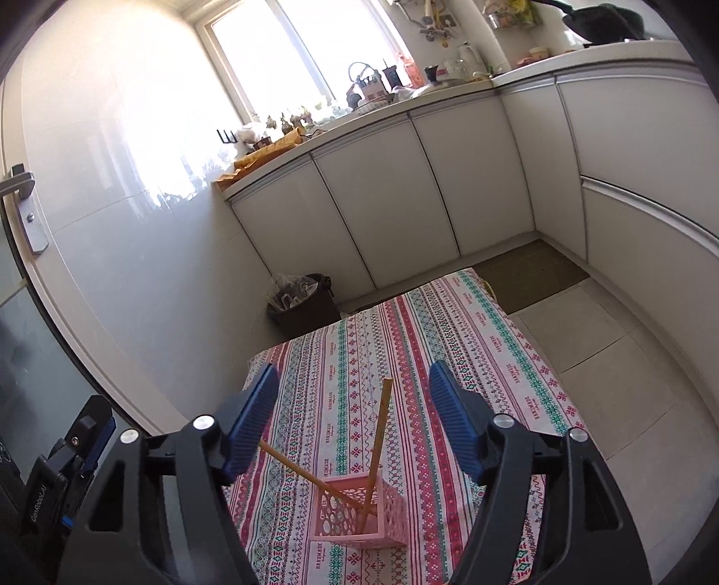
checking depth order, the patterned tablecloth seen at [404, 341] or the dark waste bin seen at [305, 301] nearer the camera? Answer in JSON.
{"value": "patterned tablecloth"}
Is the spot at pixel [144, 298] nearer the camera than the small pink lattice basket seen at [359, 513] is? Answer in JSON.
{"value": false}
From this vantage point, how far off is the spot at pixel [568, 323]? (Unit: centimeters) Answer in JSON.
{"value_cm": 69.3}
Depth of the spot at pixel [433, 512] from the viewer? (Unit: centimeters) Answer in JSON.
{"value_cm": 24.9}
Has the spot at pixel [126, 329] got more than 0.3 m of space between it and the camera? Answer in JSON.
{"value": true}
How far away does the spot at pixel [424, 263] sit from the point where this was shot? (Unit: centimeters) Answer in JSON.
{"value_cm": 116.5}
